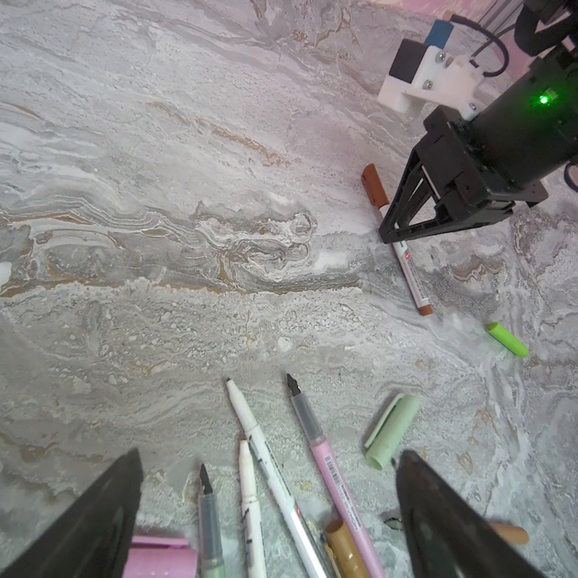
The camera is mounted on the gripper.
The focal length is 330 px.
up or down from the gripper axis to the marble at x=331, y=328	Down.
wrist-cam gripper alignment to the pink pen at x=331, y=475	4 cm to the right, then 10 cm down.
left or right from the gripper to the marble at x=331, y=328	Right.
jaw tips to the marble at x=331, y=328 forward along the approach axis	14 cm.
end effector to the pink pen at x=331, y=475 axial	7 cm.
